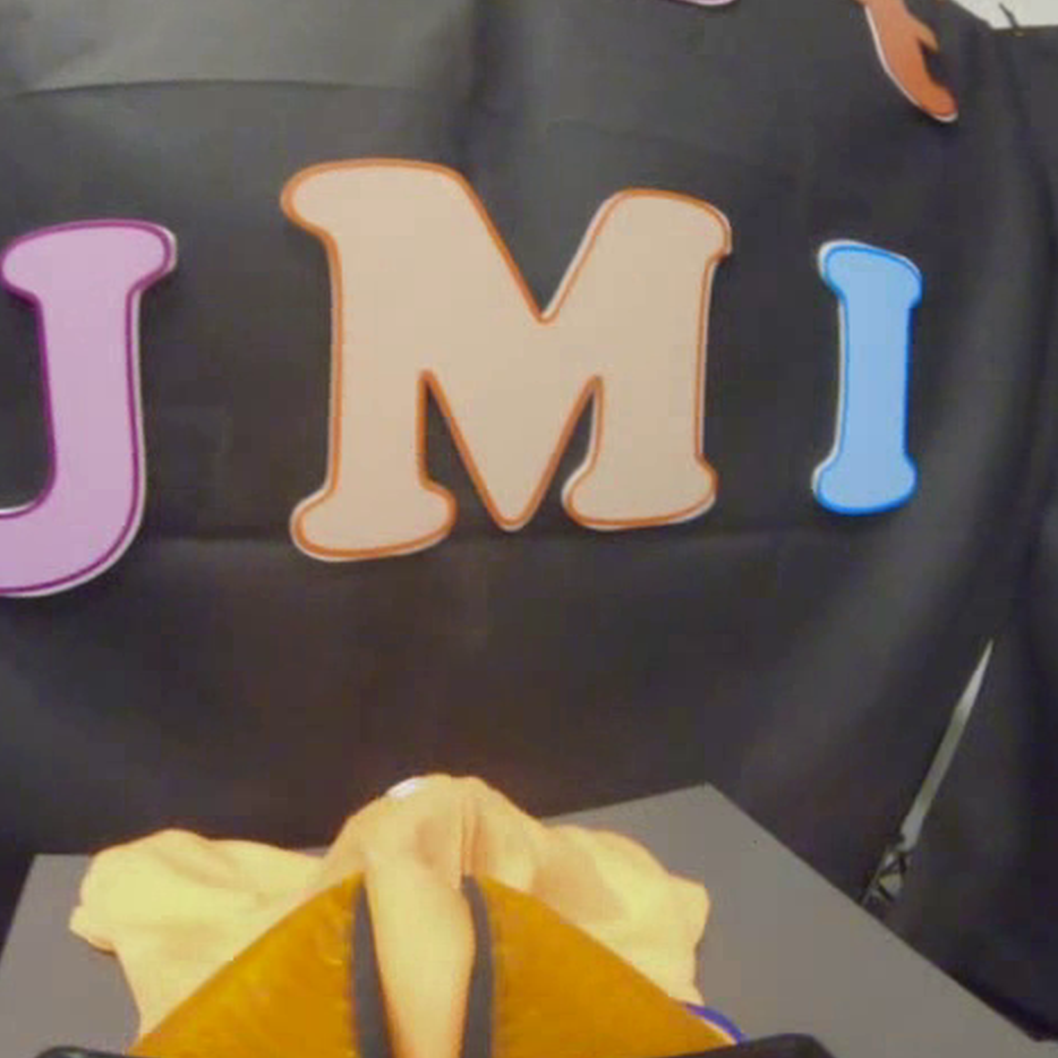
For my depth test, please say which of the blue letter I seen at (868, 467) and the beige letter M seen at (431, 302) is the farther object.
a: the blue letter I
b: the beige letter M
a

